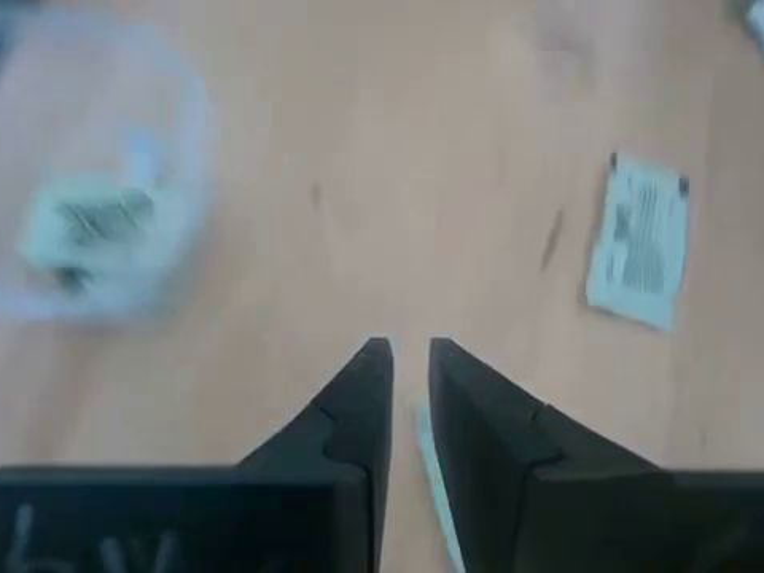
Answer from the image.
will need to grip the lone sachet at [639, 239], how wide is it
(A) 1 cm (B) 5 cm (C) 3 cm (D) 2 cm
=> C
